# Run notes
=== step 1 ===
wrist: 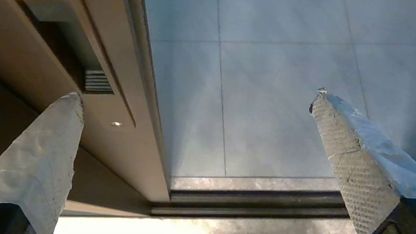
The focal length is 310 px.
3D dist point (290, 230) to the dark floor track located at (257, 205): 0.14 m
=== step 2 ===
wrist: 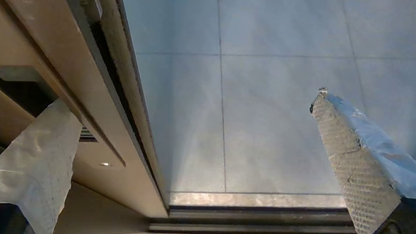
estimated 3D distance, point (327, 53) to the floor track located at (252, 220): 0.80 m
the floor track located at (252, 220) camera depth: 1.12 m
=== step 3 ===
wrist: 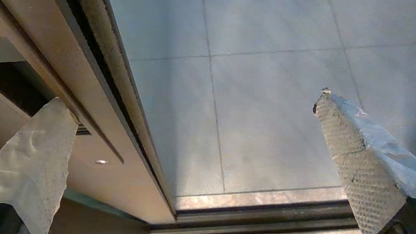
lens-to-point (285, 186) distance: 1.17 m
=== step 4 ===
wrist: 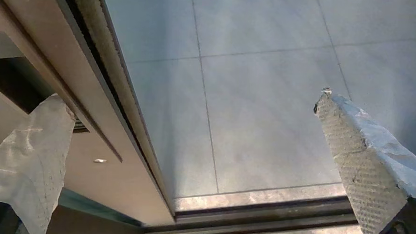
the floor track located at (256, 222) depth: 1.10 m
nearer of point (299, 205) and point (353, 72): point (299, 205)
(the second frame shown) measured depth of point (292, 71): 1.35 m
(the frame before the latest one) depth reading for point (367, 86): 1.33 m
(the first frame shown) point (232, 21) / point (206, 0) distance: 0.16 m
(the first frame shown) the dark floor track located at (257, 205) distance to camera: 1.14 m
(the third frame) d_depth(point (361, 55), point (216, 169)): 0.21 m
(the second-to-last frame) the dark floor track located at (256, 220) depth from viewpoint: 1.10 m
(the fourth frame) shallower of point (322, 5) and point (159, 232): point (159, 232)
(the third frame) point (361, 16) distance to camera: 1.46 m
